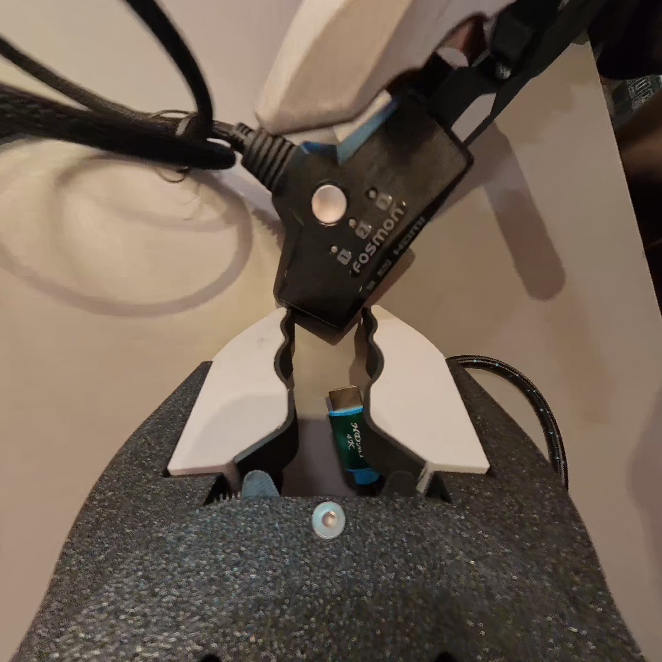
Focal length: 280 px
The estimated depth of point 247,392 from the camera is 8.1 centimeters.
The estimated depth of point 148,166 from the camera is 14.7 centimeters.
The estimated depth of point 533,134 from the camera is 20.4 centimeters.
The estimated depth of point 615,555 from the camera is 16.0 centimeters.
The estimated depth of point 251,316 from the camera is 14.4 centimeters.
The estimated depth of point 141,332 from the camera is 13.3 centimeters.
